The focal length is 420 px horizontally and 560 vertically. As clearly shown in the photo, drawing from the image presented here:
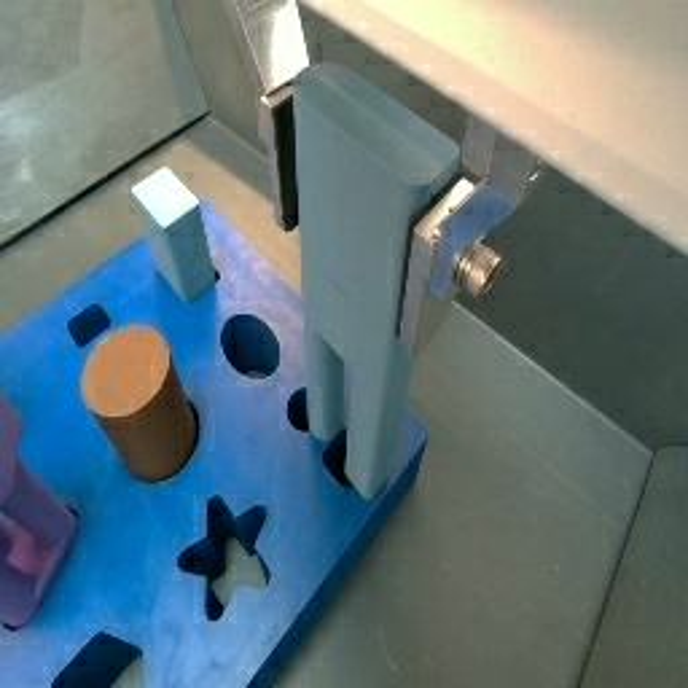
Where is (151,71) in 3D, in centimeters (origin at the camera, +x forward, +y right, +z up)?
(44.3, -19.6, 21.8)

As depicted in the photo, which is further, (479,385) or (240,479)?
(479,385)

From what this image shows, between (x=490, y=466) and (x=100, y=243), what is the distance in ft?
1.173

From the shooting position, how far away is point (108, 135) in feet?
1.376

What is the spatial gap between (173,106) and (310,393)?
0.363m

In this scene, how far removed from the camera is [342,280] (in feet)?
0.478

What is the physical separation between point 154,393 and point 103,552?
71mm

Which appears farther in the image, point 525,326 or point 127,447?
point 525,326

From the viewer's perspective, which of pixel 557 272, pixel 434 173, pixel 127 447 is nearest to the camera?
pixel 434 173

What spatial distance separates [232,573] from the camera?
247 mm

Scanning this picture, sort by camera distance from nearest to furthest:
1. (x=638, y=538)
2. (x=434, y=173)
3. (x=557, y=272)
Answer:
(x=434, y=173) → (x=638, y=538) → (x=557, y=272)

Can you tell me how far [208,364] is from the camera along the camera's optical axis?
10.20 inches

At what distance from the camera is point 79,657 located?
18.8cm

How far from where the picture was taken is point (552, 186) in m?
0.274

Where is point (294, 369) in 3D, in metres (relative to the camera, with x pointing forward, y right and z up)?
(0.258, -0.026, -0.012)

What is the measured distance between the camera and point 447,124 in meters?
0.309

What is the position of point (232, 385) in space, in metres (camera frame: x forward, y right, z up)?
(0.252, -0.062, -0.019)

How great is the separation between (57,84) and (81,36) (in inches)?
1.82

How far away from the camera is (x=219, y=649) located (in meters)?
0.187

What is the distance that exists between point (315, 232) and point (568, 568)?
0.745 feet

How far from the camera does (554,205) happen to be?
277 mm

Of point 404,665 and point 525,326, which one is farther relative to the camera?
point 525,326

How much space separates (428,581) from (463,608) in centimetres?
2.2
